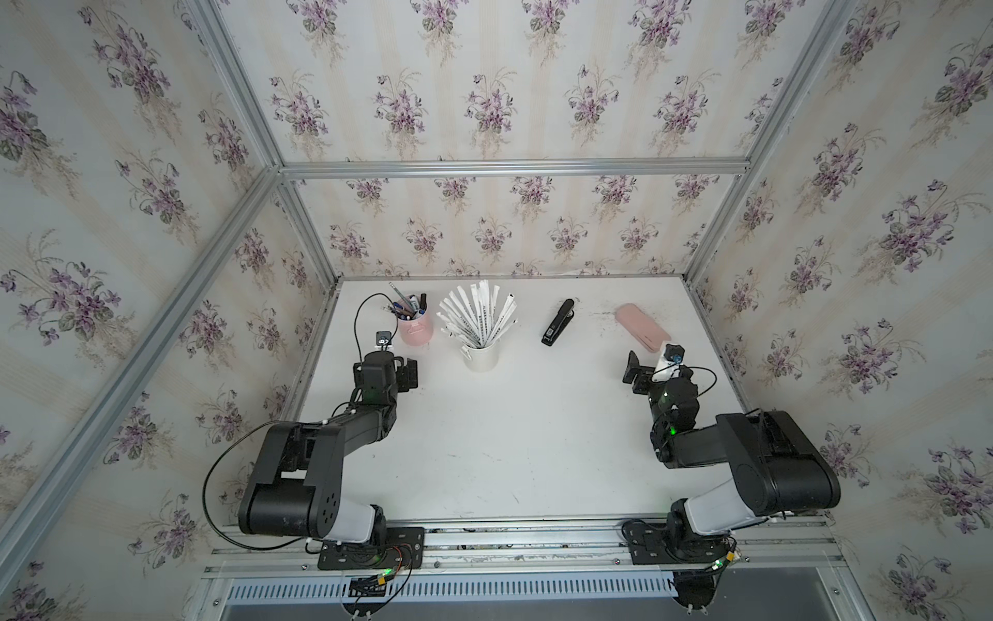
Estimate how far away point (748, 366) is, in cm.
102.3
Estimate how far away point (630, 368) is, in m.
0.838
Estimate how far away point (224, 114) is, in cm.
79.1
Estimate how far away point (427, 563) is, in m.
0.737
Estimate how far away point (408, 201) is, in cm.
105.8
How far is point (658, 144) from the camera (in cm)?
95.7
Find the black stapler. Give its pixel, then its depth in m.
(549, 338), 1.056 m
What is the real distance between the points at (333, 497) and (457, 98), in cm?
83.2
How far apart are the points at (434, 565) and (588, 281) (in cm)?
89.7
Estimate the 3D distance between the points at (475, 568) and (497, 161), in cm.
92.5
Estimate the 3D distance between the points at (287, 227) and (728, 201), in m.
1.226
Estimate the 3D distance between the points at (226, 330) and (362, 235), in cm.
46.4
